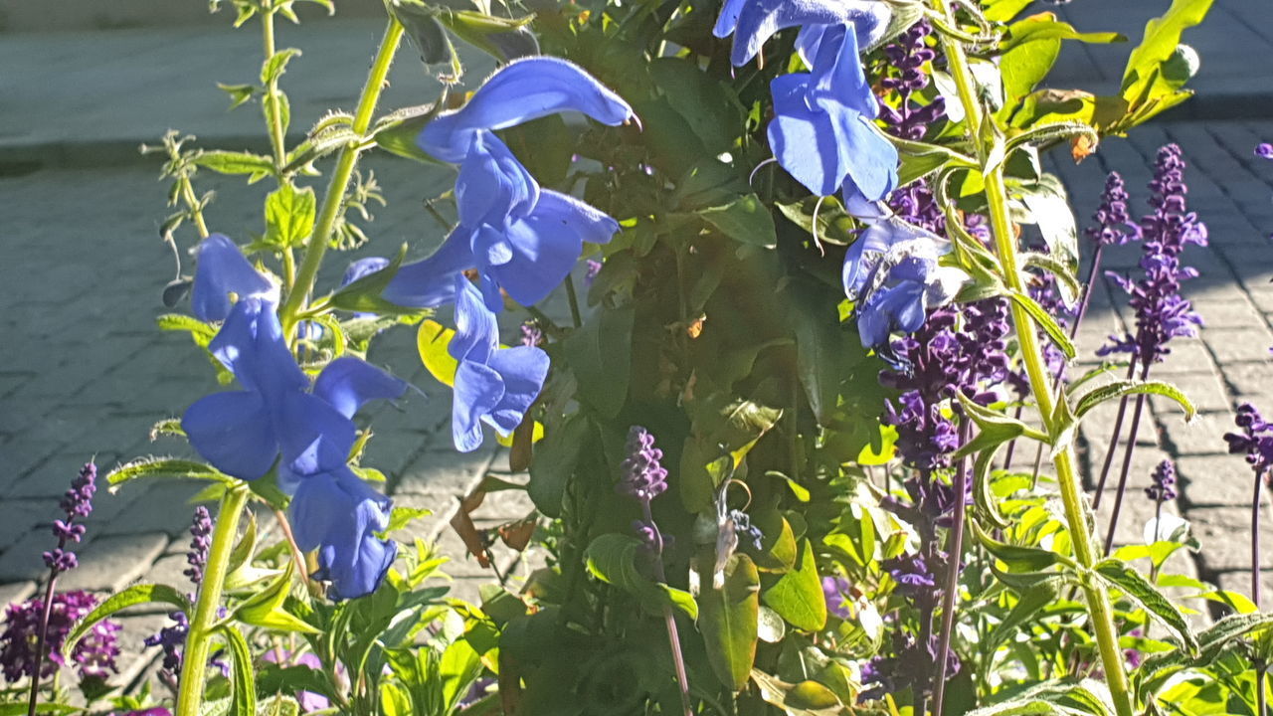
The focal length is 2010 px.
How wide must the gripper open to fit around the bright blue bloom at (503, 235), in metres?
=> About 0.034 metres.
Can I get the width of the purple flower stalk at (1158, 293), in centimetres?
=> Best guess: 2.7 centimetres.
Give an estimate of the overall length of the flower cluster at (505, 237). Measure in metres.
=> About 0.076 metres, I think.
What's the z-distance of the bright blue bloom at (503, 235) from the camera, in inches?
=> Roughly 14.9 inches from the viewpoint.
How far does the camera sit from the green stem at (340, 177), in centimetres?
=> Estimated at 38.1 centimetres.
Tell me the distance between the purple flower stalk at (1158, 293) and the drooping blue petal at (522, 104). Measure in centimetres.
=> About 31.5 centimetres.
